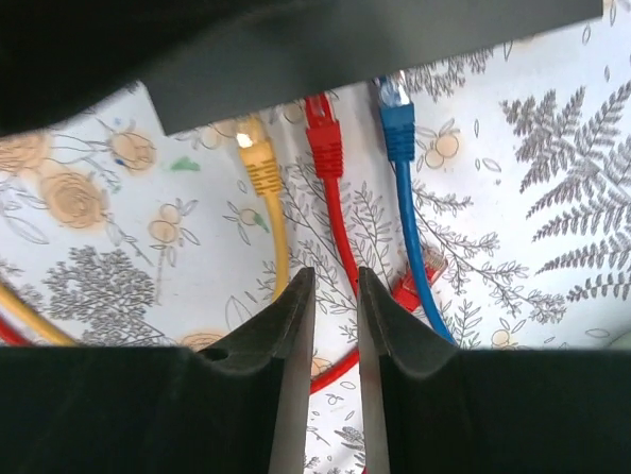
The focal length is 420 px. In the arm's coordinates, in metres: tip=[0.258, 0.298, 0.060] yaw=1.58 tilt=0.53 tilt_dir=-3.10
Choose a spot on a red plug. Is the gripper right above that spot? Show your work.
Red plug: at (405, 293)
Spot straight below the gripper: (339, 239)
Offset right in the picture ≈ 0.032 m
Offset up in the picture ≈ -0.030 m
Picture right, in the arm's axes = (cos(yaw), sin(yaw)) = (cos(1.58), sin(1.58)) = (-0.009, 1.000)
Picture up, in the arm's axes = (-sin(yaw), cos(yaw)) = (-1.000, -0.009)
Move = offset right × picture right + offset up × picture up = 0.032 × (-0.009, 1.000) + (-0.030) × (-1.000, -0.009) = (0.030, 0.032) m
New position = tip + move = (0.258, 0.298) + (0.030, 0.032) = (0.288, 0.330) m
Length of the move = √(0.030² + 0.032²) = 0.044 m
Lined up (within 0.02 m)? 0.044 ≥ 0.02, so no
